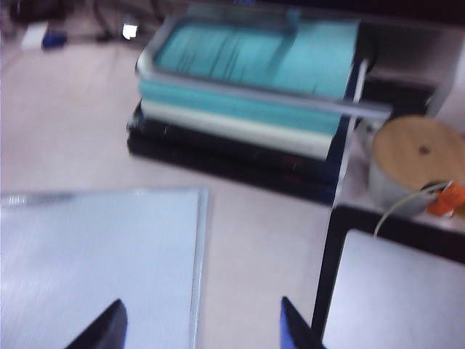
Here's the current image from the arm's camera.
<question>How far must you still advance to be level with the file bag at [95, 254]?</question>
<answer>22.1cm</answer>
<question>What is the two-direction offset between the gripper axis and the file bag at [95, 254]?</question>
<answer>left 16.4cm, then down 20.8cm</answer>
